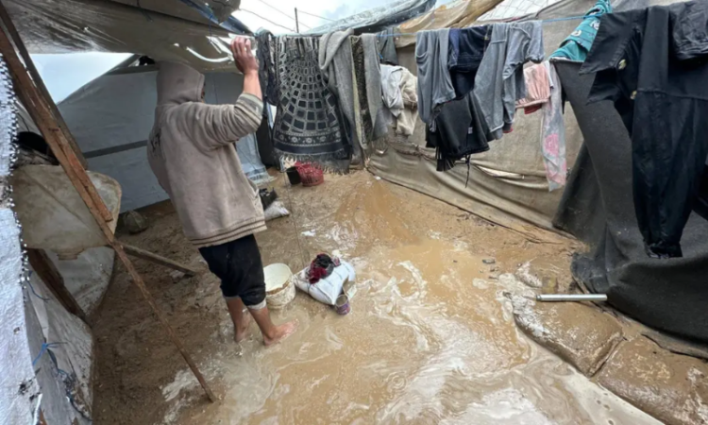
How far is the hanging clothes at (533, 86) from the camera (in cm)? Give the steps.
Edges: (540, 62), (530, 113)
Actual size ≈ 37.7 cm
Size in the image = √((540 - 530)² + (113 - 62)²) = 52 px
Focal length ≈ 290 px
Distance from the camera = focal length · actual size / size in the image = 290 · 37.7 / 52 = 210.2 cm
